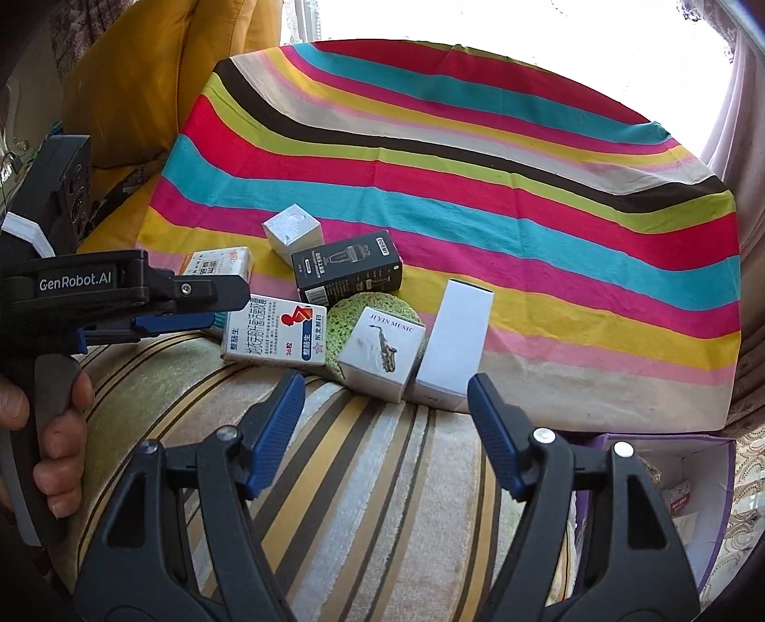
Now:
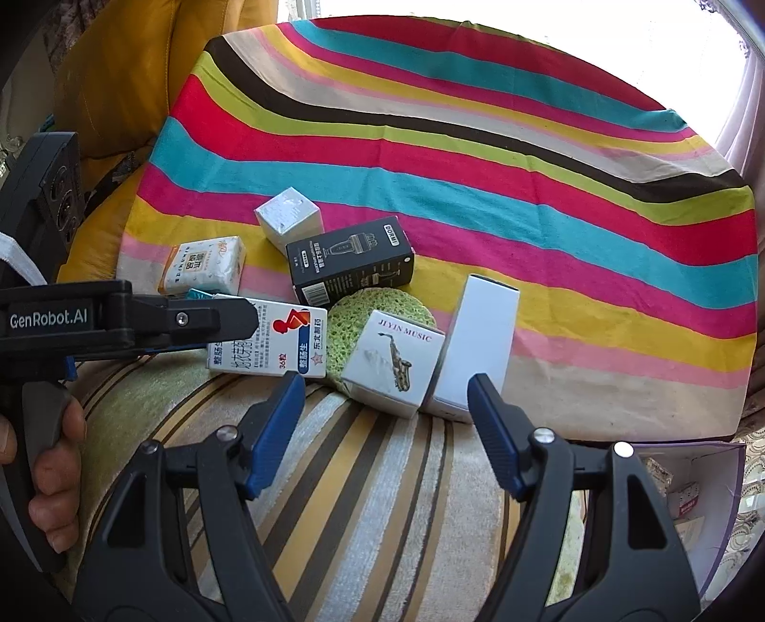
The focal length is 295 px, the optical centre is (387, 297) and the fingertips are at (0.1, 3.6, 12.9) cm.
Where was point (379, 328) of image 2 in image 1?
[370, 321]
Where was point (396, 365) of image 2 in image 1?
[383, 350]
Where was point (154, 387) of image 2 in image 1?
[169, 372]
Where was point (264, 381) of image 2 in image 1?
[272, 369]
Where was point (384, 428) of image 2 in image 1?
[374, 410]
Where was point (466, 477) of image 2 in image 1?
[445, 452]
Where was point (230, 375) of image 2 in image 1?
[241, 364]
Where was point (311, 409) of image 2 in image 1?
[309, 394]
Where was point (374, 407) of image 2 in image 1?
[365, 393]
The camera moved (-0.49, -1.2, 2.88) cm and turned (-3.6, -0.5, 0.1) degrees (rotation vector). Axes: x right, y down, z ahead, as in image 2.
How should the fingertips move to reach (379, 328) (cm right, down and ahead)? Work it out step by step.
Match in image 1: (370, 321)
Lens distortion: small
With the camera's turn undone = (370, 321) rotated by (3.6, 0.5, -0.1) degrees = (373, 302)
Parallax in y = 302 − 328 = -26 px
Pixels from centre = 302 − 297 = 5 px
Depth = (focal length × move down − pixels from centre × move ahead) ÷ parallax = (295 × (-1.2) − 5 × 2.88) ÷ (-26) = (-354 − 14.4) ÷ (-26) = -368.4 ÷ (-26) = 14.2 cm
Right of the camera = (x − centre x) × depth ÷ focal length = (379 − 387) × 14.2 ÷ 295 = -0.4 cm
Down from the camera = (y − centre y) × depth ÷ focal length = (328 − 297) × 14.2 ÷ 295 = 1.5 cm
Offset = (right, down, depth) − fingertips = (-0.4, 1.5, 14.2) − (0.1, 3.6, 12.9) = (-0.5, -2.1, 1.3) cm
Between the fingers? no
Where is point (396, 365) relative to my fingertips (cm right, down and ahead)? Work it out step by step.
Match in image 1: (383, 350)
Lens distortion: small
With the camera's turn undone = (383, 350) rotated by (3.6, 0.5, -0.1) degrees = (386, 331)
Parallax in y = 331 − 365 = -34 px
Pixels from centre = 331 − 297 = 34 px
Depth = (focal length × move down − pixels from centre × move ahead) ÷ parallax = (295 × (-1.2) − 34 × 2.88) ÷ (-34) = (-354 − 97.92) ÷ (-34) = -451.92 ÷ (-34) = 13.3 cm
Right of the camera = (x − centre x) × depth ÷ focal length = (396 − 387) × 13.3 ÷ 295 = 0.4 cm
Down from the camera = (y − centre y) × depth ÷ focal length = (365 − 297) × 13.3 ÷ 295 = 3.1 cm
Offset = (right, down, depth) − fingertips = (0.4, 3.1, 13.3) − (0.1, 3.6, 12.9) = (0.3, -0.5, 0.4) cm
Between the fingers? maybe
